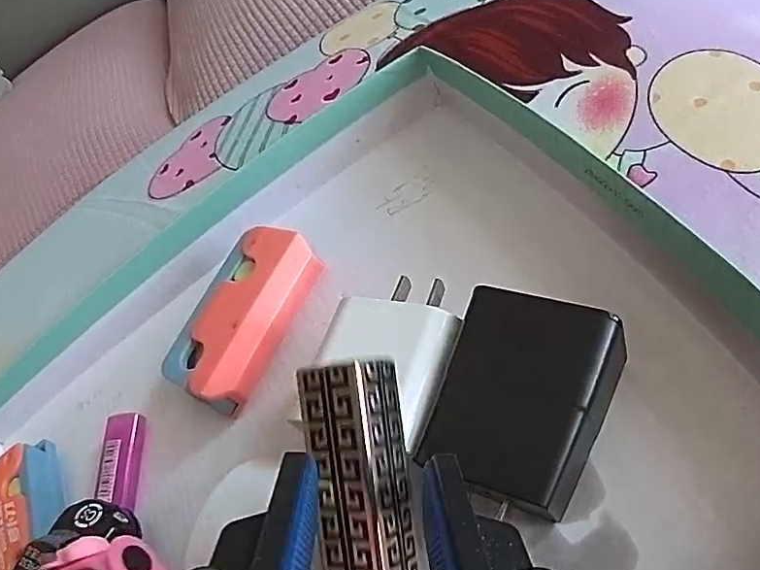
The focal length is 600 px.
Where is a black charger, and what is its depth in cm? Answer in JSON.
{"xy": [537, 367], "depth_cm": 14.3}
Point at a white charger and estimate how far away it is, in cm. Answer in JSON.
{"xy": [391, 327], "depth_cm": 17.0}
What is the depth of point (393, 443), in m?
0.139
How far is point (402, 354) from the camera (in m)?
0.164
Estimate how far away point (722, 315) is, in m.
0.145
